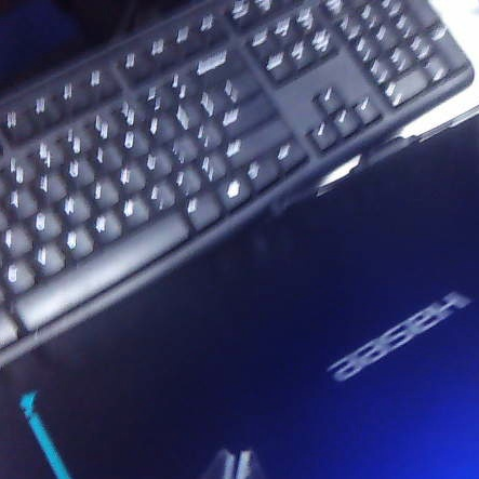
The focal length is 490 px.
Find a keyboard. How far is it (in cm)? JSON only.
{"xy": [96, 177], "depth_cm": 30.3}
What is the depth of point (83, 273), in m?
0.29
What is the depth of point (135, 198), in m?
0.30
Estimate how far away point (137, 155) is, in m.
0.31
